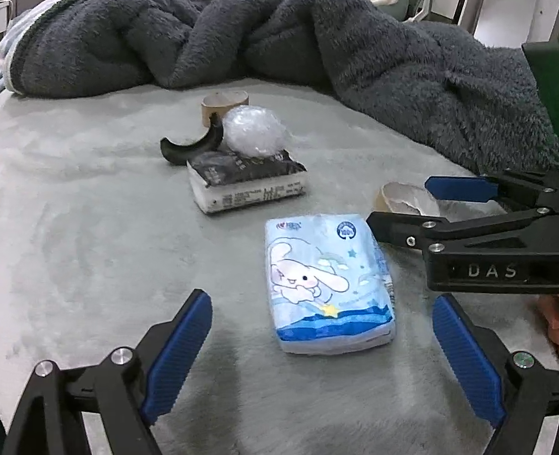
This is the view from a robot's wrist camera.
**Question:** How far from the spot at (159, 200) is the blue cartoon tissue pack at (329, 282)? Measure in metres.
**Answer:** 0.122 meters.

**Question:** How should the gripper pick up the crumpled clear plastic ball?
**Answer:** Close on it gently from both sides, since it looks light and easy to squash.

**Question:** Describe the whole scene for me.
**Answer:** Several small items sit on a pale grey surface, including a packet with a cartoon on it, a dark packet and a crumpled ball of clear plastic. A thick dark grey cloth is bunched up behind them. Black gripper parts with blue pads reach in from the edges.

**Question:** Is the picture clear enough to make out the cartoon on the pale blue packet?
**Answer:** Yes, the white long-eared character on it is easy to make out.

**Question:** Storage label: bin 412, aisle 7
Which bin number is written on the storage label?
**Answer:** Bin 412

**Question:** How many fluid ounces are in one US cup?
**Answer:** 8 fluid ounces

